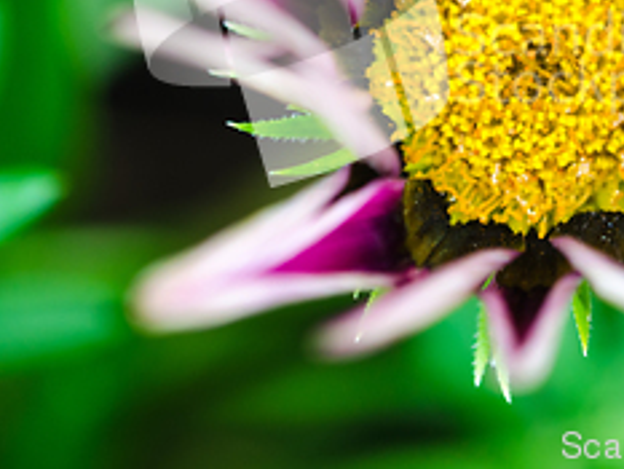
Please estimate how far the flower @ 534,44 lies from the disc floret @ 539,71. In m, please. Leave out the unit.
0.002
Depth check: which is nearer the camera, the pointed petal tip @ 408,306 or the disc floret @ 539,71?
pointed petal tip
